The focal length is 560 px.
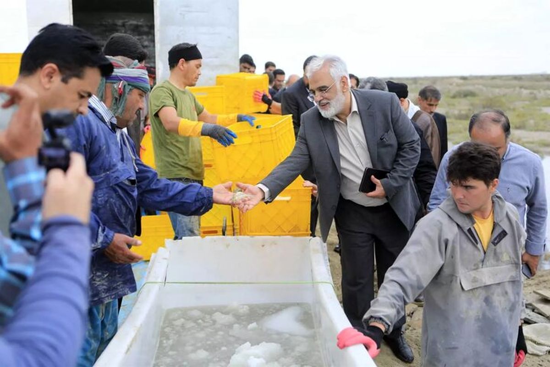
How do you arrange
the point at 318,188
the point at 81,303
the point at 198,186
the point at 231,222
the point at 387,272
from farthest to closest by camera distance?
the point at 231,222 → the point at 318,188 → the point at 198,186 → the point at 387,272 → the point at 81,303

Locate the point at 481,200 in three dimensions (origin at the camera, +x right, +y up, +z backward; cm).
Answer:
(85, -7, -229)

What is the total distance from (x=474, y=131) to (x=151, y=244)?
283 centimetres

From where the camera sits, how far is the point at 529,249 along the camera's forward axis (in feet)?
10.1

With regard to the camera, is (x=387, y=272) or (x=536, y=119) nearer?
(x=387, y=272)

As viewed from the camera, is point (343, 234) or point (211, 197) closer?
point (211, 197)

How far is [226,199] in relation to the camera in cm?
305

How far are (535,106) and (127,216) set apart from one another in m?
35.4

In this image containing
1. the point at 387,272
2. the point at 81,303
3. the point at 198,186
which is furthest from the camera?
the point at 198,186

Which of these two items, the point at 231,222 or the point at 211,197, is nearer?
the point at 211,197

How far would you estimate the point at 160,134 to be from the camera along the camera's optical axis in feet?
13.5

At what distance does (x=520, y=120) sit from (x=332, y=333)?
2672 cm

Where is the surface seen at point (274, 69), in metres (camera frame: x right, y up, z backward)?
(-0.02, 2.49, -12.17)

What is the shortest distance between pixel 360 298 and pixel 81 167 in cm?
279

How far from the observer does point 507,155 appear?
122 inches

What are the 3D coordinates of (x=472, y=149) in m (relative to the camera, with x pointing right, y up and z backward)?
(0.83, 0.14, -2.34)

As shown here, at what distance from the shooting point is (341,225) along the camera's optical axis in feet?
11.9

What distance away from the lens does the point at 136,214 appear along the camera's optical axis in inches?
105

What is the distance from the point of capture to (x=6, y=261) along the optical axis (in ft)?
3.50

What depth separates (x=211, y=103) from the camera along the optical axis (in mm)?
6398

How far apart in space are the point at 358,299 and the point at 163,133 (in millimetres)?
1832

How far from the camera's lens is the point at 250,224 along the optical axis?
396cm

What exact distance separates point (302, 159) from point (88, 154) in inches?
61.8
